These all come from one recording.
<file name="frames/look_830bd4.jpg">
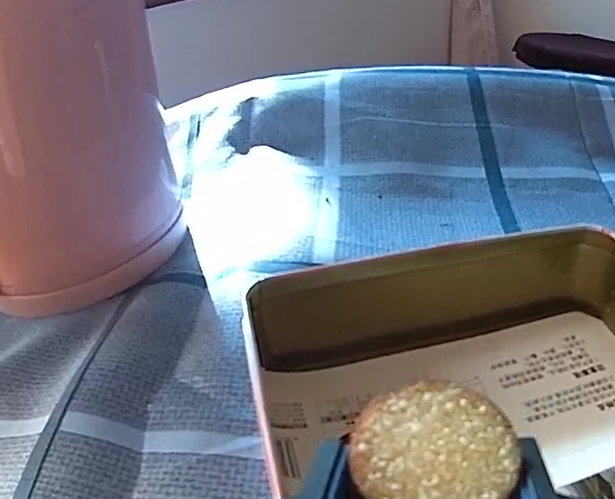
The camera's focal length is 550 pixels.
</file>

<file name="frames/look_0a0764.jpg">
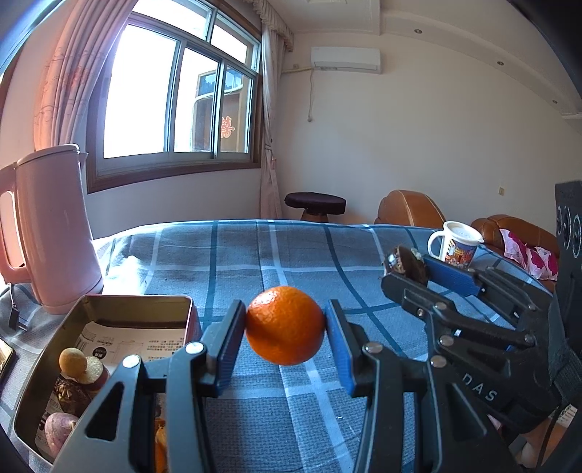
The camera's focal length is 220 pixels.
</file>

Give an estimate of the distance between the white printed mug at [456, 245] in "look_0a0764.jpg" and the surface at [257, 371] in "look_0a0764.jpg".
roughly 42.2 centimetres
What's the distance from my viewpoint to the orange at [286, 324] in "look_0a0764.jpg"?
Roughly 10.5 centimetres from the viewpoint.
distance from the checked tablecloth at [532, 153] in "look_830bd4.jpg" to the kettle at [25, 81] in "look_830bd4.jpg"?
30.6 centimetres
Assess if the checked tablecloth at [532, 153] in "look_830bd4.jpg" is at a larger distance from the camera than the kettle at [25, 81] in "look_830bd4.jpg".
Yes.
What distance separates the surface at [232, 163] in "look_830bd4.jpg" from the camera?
Somewhere near 36.6 centimetres.
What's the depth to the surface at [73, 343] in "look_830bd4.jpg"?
Looks like 24.4 centimetres.
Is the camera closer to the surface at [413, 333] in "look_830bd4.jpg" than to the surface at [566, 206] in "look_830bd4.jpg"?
Yes.
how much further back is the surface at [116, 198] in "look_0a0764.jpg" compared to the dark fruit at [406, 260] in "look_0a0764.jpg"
The surface at [116, 198] in "look_0a0764.jpg" is farther by 72.0 centimetres.
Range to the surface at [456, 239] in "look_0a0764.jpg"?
Depth: 34.4 centimetres.
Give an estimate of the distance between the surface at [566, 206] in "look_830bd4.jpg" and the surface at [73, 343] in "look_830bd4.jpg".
I'd say 28.8 centimetres.
